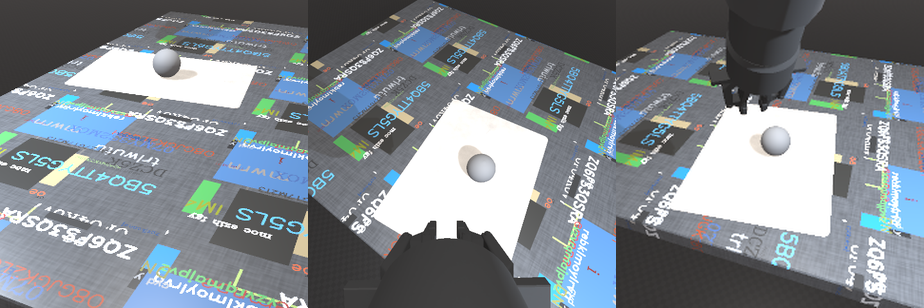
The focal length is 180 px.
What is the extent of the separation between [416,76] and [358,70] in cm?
16.5

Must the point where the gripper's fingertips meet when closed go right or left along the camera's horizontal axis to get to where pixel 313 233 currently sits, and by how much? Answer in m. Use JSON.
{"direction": "left", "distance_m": 0.688}

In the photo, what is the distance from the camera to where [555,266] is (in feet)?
1.077

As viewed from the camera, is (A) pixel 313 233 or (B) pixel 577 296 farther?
(A) pixel 313 233

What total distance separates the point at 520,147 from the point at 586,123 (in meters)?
0.198

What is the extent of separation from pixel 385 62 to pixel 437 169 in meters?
0.375

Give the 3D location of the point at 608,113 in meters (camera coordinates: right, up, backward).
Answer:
(0.383, 0.105, -0.519)

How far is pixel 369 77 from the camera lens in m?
0.488

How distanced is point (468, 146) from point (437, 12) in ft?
1.920

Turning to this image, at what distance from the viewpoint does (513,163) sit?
414mm

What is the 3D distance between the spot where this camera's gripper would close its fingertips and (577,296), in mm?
299

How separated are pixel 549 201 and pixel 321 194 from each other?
0.447 metres

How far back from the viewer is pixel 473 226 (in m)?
0.340

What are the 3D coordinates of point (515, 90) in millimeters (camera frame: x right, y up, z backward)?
(147, 177, -526)

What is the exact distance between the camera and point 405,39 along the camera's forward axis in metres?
0.584

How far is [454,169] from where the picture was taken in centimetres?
39.0

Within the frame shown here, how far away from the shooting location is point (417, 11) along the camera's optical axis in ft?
2.212

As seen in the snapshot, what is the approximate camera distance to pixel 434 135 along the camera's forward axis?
42.5 centimetres

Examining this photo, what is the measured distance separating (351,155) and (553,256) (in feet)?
1.423

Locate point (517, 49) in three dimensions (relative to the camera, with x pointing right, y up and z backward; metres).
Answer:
(0.176, 0.340, -0.617)

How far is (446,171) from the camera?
0.385 metres
